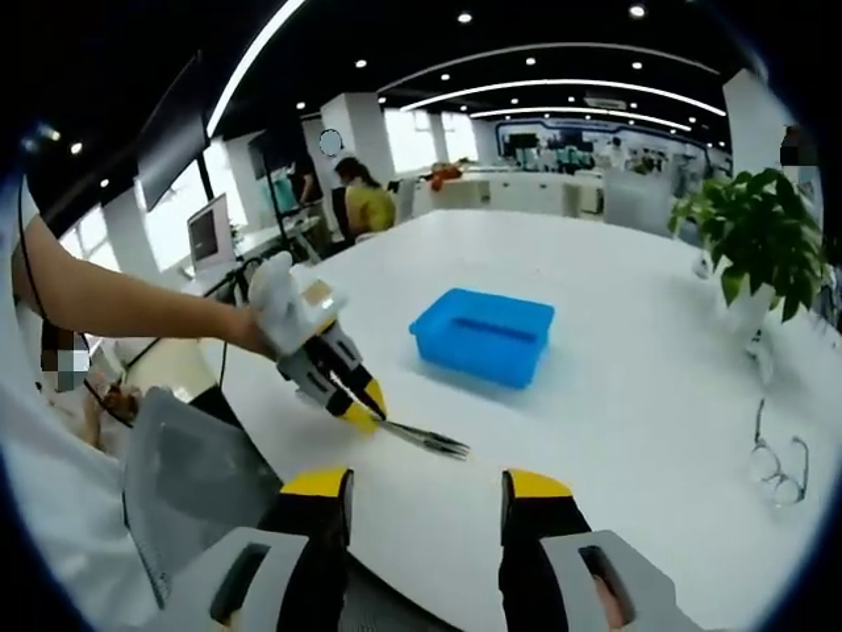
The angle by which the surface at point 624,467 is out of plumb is 90°.
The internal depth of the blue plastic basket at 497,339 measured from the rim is 46 mm.
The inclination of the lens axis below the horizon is 31°.
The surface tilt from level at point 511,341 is 4°.
